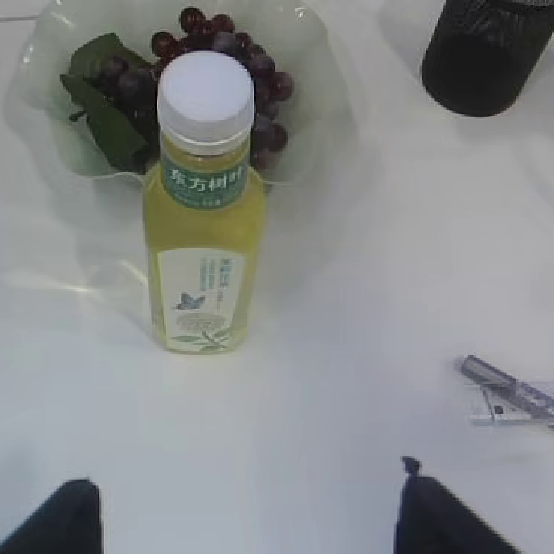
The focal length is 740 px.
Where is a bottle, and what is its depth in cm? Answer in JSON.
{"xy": [202, 188], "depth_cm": 33.0}
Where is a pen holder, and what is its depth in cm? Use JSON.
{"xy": [487, 44], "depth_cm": 51.8}
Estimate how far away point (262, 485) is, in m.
0.439
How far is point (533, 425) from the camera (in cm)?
46.6
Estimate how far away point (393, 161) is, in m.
0.552
